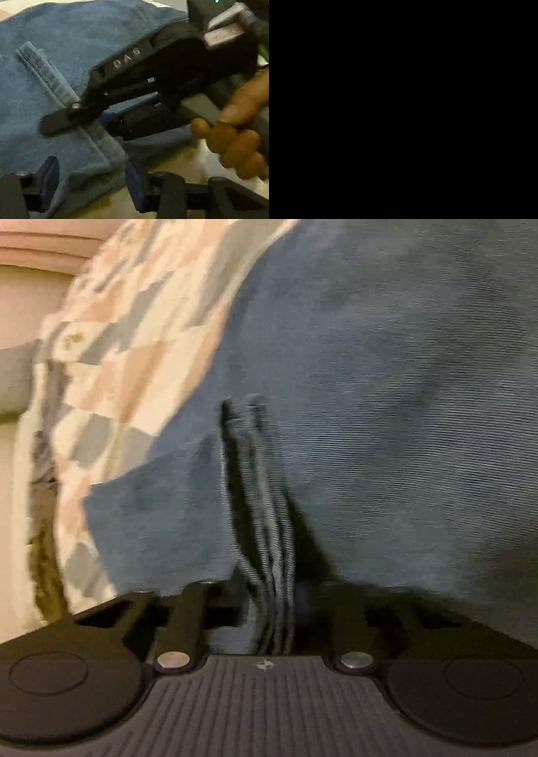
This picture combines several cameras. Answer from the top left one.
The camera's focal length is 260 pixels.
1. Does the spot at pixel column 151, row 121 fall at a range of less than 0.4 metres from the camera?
Yes.
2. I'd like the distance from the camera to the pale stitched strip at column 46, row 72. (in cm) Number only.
23
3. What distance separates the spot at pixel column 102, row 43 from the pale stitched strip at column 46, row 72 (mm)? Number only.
102
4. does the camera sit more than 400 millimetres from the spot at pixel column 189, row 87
No.
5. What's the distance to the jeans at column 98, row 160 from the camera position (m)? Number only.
0.21
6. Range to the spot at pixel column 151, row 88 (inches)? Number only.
7
